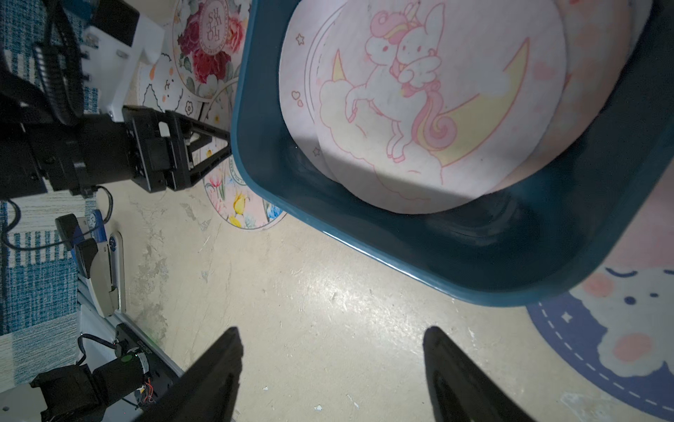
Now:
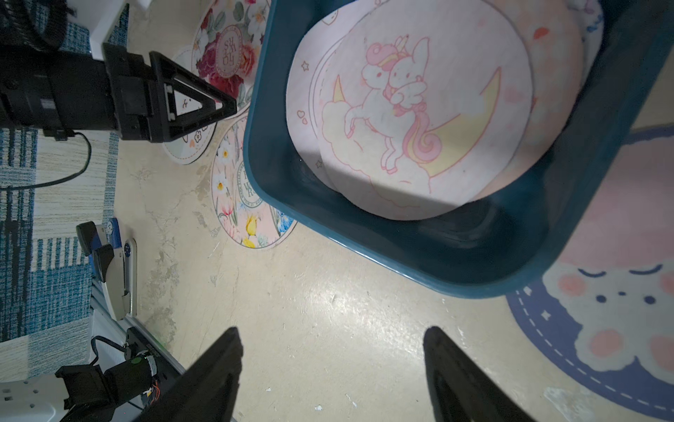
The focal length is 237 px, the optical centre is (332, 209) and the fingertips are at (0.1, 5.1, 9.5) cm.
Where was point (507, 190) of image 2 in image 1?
[531, 180]
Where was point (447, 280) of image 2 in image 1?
[460, 284]
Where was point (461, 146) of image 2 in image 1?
[480, 131]
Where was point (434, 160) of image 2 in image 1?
[447, 147]
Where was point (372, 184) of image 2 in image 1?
[376, 174]
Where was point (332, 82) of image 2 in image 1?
[331, 58]
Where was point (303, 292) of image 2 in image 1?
[300, 290]
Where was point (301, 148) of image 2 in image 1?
[297, 134]
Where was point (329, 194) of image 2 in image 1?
[328, 185]
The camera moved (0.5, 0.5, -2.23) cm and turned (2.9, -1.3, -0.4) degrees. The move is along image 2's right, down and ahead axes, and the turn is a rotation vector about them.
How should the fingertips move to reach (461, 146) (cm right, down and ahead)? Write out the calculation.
Same point in image 1: (480, 131)
Lens distortion: small
Without the rotation = (480, 131) rotated by (-2.9, 1.3, 0.4) degrees = (486, 144)
Shift in x = 486 − 461 = 25 px
Pixels from centre = 486 − 332 = 154 px
Depth = (focal length × move right − pixels from centre × move ahead) / shift = (237 × 0.5 − 154 × (-2.23)) / 25 = (118.5 − (-343.42)) / 25 = 461.92 / 25 = 18.5 cm
Right of the camera ≈ 10.1 cm
Down from the camera ≈ -4.6 cm
From the fingertips = (right, down, depth) − fingertips = (10.1, -4.6, 18.5) − (0.1, 5.1, 9.5) = (10.0, -9.7, 9.0) cm
Is that point where the fingertips would close? no
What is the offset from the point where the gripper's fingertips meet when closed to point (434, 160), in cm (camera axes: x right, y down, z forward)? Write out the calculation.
Same point in image 1: (447, 147)
Lens distortion: small
Without the rotation = (447, 147) rotated by (-2.9, 1.3, 0.4) degrees = (453, 160)
Shift in x = 453 − 434 = 19 px
Pixels from centre = 453 − 332 = 121 px
Depth = (focal length × move right − pixels from centre × move ahead) / shift = (237 × 0.5 − 121 × (-2.23)) / 19 = (118.5 − (-269.83)) / 19 = 388.33 / 19 = 20.4 cm
Right of the camera ≈ 8.8 cm
Down from the camera ≈ -4.0 cm
From the fingertips = (right, down, depth) − fingertips = (8.8, -4.0, 20.4) − (0.1, 5.1, 9.5) = (8.7, -9.1, 10.9) cm
Is that point where the fingertips would close? no
